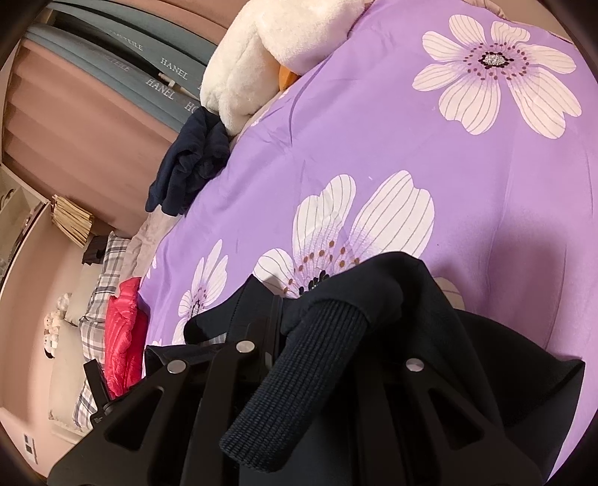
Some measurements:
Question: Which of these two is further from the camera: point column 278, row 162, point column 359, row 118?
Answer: Point column 278, row 162

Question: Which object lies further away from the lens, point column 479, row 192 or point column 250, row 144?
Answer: Point column 250, row 144

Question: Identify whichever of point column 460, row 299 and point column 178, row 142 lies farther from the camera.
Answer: Point column 178, row 142

